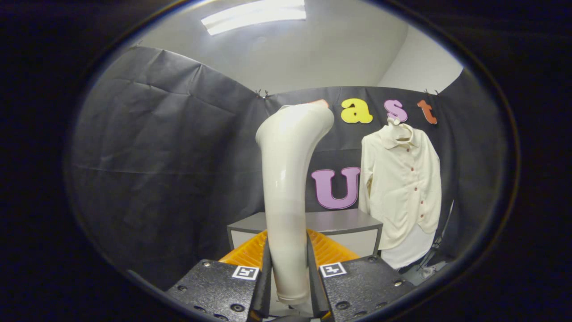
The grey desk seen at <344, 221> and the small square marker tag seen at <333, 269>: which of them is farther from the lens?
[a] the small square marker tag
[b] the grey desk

[b]

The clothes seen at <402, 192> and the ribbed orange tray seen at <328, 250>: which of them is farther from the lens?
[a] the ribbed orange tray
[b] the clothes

[b]

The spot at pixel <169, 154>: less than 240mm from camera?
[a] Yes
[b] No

[b]

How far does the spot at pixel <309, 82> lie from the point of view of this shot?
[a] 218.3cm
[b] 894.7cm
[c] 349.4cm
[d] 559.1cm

[a]

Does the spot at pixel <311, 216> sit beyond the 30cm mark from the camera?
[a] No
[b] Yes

[b]

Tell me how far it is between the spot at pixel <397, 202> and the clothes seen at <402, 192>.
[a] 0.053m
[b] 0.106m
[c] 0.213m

[a]

